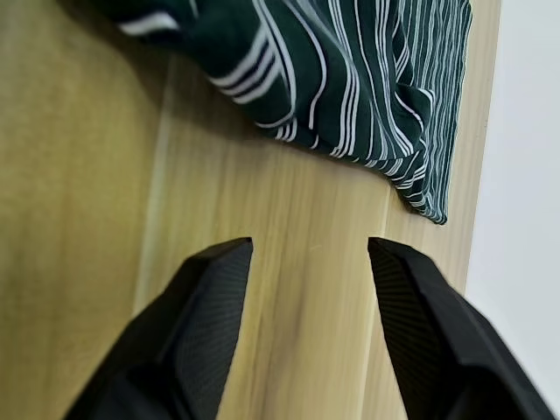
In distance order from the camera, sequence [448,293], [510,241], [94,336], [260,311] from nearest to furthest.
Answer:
[448,293] → [94,336] → [260,311] → [510,241]

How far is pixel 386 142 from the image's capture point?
0.636ft

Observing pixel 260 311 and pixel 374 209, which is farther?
pixel 374 209

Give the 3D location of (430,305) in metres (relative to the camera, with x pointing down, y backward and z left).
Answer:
(0.017, -0.057, -0.031)

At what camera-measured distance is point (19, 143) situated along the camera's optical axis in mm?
72

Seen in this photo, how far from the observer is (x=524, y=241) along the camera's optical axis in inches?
21.94

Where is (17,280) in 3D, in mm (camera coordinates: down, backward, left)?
(16, -75, 76)

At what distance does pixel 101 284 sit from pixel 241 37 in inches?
3.61

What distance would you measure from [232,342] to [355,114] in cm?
12.5

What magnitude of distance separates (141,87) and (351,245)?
0.547 feet

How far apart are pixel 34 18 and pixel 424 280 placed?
0.407 feet

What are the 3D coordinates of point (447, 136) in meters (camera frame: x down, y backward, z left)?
(-0.113, -0.347, -0.213)

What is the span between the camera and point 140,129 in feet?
0.303

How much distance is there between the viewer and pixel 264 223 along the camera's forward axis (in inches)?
5.35

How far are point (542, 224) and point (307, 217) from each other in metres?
0.641

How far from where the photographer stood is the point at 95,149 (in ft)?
0.278

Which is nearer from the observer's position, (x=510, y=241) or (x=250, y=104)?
(x=250, y=104)

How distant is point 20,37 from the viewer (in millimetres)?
69

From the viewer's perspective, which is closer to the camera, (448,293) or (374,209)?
(448,293)

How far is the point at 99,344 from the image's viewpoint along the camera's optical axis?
92 millimetres

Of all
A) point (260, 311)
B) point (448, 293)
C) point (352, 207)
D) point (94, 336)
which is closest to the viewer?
point (448, 293)

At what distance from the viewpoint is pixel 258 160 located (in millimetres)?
126

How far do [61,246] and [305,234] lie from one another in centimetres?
11.6
